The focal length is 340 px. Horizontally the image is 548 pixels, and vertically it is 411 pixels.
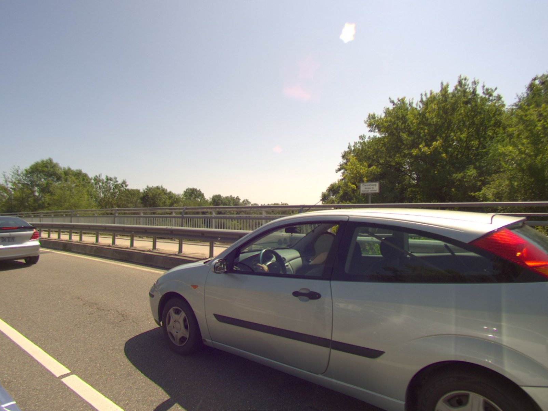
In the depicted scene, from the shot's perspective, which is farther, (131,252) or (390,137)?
(390,137)

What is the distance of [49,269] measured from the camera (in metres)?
8.44

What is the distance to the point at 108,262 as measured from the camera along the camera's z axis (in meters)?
9.57

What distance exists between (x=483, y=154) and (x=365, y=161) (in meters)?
7.02

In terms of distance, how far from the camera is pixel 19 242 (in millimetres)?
7788

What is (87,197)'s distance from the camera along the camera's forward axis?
47.2 metres

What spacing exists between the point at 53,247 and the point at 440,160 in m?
20.8

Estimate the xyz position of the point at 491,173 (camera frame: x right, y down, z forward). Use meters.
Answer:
(11.48, -1.65, 18.91)

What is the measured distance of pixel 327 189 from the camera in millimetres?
35864

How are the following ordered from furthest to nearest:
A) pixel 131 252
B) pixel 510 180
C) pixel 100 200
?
pixel 100 200, pixel 510 180, pixel 131 252

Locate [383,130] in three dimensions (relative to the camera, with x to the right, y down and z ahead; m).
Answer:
(7.00, -4.69, 22.44)

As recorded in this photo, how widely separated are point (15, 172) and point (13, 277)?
47.3 metres

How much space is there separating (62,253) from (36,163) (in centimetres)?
4276

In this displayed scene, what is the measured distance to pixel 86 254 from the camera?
11.3 m

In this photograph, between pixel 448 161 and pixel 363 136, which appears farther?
pixel 363 136

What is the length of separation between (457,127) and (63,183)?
50.7m

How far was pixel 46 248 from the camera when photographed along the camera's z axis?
8247 millimetres

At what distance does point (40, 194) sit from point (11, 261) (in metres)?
46.6

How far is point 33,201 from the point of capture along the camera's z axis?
47.0m

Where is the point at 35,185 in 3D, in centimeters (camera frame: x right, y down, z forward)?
(-3169, -252, 4341)

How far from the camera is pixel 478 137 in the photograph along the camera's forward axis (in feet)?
71.5

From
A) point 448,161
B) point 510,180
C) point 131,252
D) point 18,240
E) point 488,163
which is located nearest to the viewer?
point 18,240

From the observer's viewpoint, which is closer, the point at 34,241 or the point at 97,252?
the point at 34,241
